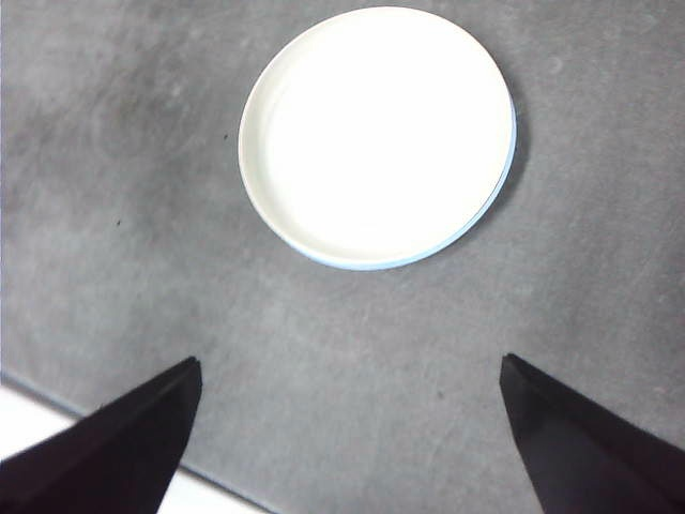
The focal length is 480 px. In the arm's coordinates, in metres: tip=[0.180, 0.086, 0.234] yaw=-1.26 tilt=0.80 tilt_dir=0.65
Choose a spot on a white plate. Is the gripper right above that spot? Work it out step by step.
White plate: at (375, 134)
Going straight down, the gripper lands at: (455, 416)
Gap right in the image ≈ -0.047 m
Gap up in the image ≈ 0.215 m
Image right, in the arm's axes = (cos(yaw), sin(yaw)) = (cos(-1.26), sin(-1.26)) = (0.306, -0.952)
Image up, in the arm's axes = (-sin(yaw), cos(yaw)) = (0.952, 0.306)
Move = gap right × image right + gap up × image up = -0.047 × (0.306, -0.952) + 0.215 × (0.952, 0.306) = (0.190, 0.111) m
Goal = tip + move = (0.180, 0.086) + (0.190, 0.111) = (0.370, 0.197) m
Distance to move = √(0.190² + 0.111²) = 0.220 m
Lined up (within 0.02 m)? 0.220 ≥ 0.02, so no
